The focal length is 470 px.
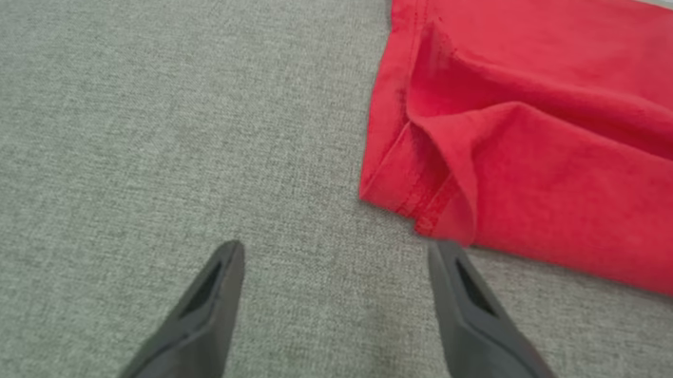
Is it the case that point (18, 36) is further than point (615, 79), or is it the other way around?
point (615, 79)

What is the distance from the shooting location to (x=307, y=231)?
5.85 inches

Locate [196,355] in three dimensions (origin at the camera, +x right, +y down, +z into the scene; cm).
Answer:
(-2.4, 2.8, 7.7)

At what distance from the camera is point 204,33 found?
211mm

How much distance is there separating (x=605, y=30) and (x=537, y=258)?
7.02 inches

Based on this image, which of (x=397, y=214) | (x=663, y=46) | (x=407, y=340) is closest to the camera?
(x=407, y=340)

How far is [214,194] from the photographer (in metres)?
0.153

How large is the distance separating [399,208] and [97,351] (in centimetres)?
9.7

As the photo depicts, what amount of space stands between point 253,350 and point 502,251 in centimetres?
8.5

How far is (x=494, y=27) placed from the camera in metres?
0.246

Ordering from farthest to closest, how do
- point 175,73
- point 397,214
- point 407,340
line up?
point 175,73, point 397,214, point 407,340

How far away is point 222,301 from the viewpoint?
0.282 feet

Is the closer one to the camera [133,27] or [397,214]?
[397,214]

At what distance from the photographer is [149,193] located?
0.150 metres

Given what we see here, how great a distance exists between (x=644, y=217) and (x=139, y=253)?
0.156 metres

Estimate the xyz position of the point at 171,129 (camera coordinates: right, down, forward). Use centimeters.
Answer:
(-6.0, -2.2, 16.9)

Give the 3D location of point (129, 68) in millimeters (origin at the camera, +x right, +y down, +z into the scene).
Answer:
(-84, -49, 188)

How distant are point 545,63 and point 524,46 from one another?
1.6 cm

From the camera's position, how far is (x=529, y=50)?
0.760ft

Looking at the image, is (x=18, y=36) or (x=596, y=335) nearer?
(x=596, y=335)

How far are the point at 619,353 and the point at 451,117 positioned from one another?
0.087 metres

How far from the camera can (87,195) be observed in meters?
0.147

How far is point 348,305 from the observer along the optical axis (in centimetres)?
13.5
